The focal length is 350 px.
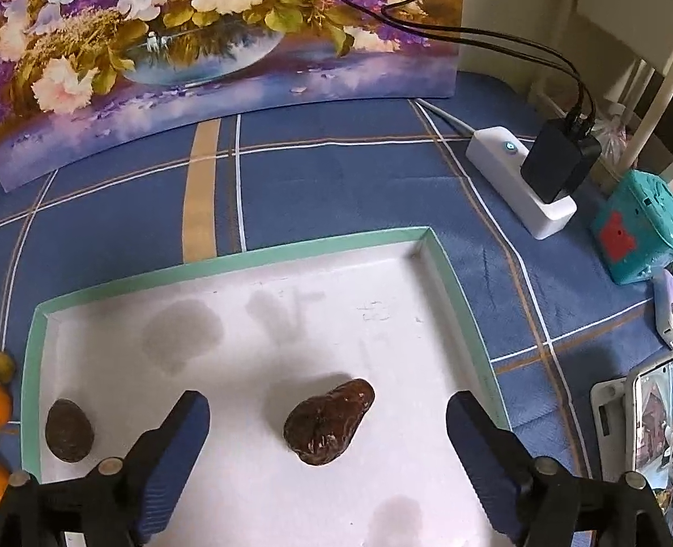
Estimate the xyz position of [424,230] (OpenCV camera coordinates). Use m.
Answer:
(0.058, -0.029, 0.223)

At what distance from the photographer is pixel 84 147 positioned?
0.303 meters

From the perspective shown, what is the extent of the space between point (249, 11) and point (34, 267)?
0.314 metres

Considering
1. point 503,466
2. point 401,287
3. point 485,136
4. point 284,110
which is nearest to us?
point 503,466

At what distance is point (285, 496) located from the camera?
0.526 feet

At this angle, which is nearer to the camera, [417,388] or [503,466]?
[503,466]

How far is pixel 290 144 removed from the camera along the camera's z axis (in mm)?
304

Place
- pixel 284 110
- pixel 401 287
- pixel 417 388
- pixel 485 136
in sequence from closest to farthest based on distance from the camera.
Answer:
pixel 417 388, pixel 401 287, pixel 485 136, pixel 284 110

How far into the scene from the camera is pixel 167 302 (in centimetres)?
21.8

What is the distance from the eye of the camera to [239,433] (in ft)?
0.583

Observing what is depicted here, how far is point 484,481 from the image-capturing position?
7.3 cm

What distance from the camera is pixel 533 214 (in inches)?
10.20

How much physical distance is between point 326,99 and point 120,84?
0.223 meters

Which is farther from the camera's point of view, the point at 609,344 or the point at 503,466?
the point at 609,344

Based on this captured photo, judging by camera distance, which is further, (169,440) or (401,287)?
(401,287)

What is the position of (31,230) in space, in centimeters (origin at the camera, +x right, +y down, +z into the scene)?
(-31.1, -5.3, 25.3)

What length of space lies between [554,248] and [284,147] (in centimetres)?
25.6

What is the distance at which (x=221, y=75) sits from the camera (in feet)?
0.986

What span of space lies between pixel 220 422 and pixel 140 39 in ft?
1.152

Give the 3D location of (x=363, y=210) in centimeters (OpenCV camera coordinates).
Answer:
(2.1, -4.8, 26.3)

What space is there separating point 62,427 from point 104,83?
1.068ft

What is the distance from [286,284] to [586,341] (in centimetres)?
23.0

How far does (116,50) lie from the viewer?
0.799 feet
